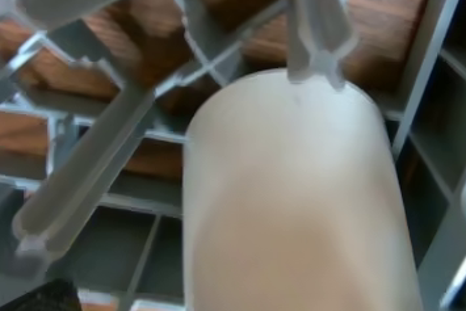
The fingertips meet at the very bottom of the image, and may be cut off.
Let me know the depth of the white cup. I need it in inches. A rough figure will do. Digits only.
4
